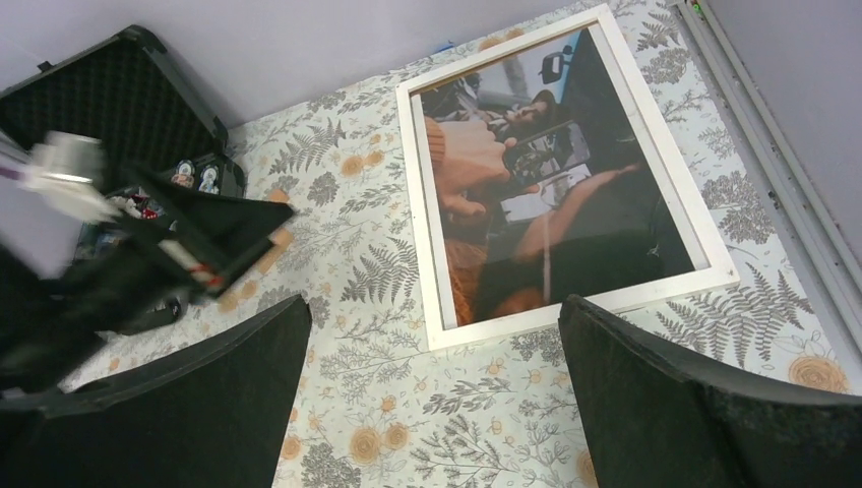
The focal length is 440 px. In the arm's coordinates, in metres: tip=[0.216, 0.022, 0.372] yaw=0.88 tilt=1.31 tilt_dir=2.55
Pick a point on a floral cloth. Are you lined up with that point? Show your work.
Floral cloth: pixel (414, 417)
Spot straight below the gripper: (558, 397)
Gap right in the picture ≈ -0.167 m
Gap up in the picture ≈ -0.016 m
Picture right, in the arm's axes = (cos(yaw), sin(yaw)) = (cos(0.88), sin(0.88)) = (0.637, 0.771)
Picture up, in the arm's axes = (-sin(yaw), cos(yaw)) = (-0.771, 0.637)
Move = gap right × picture right + gap up × picture up = -0.167 × (0.637, 0.771) + (-0.016) × (-0.771, 0.637) = (-0.094, -0.139) m
Goal = tip + move = (0.216, 0.022) + (-0.094, -0.139) = (0.122, -0.117) m
Length of the move = √((-0.094)² + (-0.139)²) = 0.168 m
Lined up (within 0.02 m)? 0.168 ≥ 0.02, so no
